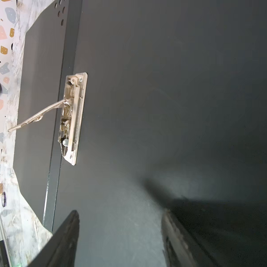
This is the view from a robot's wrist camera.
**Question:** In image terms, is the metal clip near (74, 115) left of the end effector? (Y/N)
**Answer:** Y

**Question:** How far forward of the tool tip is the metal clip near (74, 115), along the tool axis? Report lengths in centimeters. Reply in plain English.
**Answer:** Measured along the approach axis, the fingertips are short of the metal clip near (74, 115) by 10.4 centimeters.

